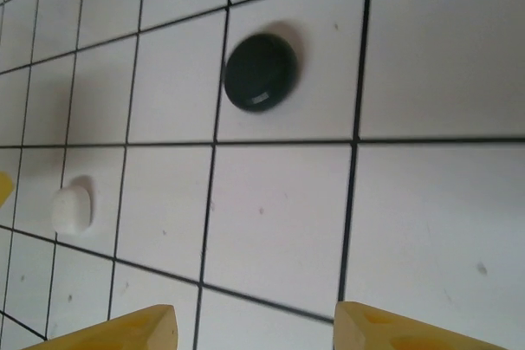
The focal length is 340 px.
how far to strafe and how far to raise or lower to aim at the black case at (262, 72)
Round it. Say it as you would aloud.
Zero inches to the right, two inches up.
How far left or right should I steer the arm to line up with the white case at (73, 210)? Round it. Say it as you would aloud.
Seven inches to the left.
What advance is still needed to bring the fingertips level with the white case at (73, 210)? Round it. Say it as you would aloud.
Eight inches.
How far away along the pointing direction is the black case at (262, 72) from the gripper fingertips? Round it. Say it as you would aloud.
Six inches.
